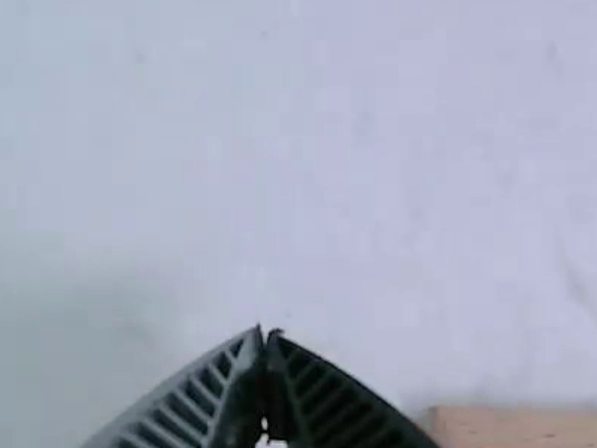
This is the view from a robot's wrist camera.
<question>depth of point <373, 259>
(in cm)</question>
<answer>17.6 cm</answer>
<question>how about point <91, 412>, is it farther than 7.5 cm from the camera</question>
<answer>Yes</answer>
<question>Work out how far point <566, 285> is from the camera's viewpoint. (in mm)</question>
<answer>175 mm</answer>
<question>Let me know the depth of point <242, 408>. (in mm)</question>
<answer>108 mm</answer>
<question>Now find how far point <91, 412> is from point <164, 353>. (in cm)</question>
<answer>2.2 cm</answer>
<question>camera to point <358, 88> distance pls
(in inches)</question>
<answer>7.6 in</answer>
